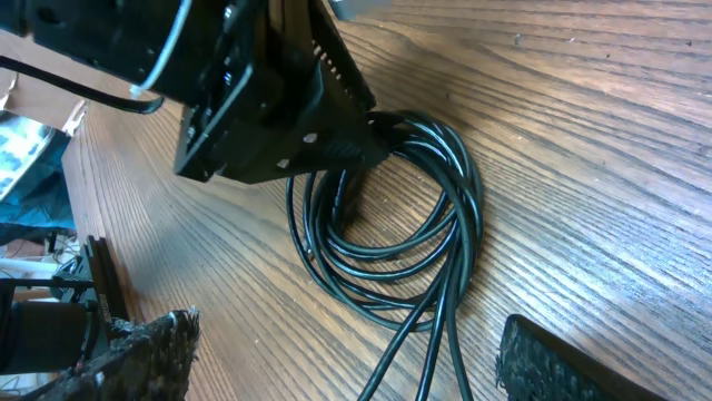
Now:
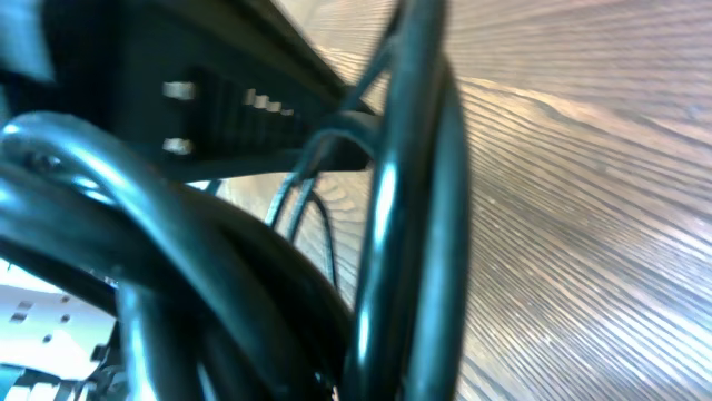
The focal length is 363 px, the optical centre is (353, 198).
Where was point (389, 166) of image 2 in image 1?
moved
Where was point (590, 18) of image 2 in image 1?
out of view
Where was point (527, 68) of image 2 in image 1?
[388, 0]
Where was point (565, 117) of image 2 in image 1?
[419, 47]
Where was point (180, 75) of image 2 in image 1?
moved
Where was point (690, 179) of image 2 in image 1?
[513, 100]
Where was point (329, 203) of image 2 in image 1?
hidden
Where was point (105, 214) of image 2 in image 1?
moved
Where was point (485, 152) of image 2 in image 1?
hidden
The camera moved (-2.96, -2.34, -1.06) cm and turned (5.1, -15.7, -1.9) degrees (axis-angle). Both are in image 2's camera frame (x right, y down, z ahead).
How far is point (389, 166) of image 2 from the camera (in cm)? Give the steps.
In image 1: it moved, so can't triangulate
Estimated depth ≈ 6.0 cm
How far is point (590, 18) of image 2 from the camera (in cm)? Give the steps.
In image 1: out of view, so can't triangulate
Estimated depth ≈ 25.3 cm
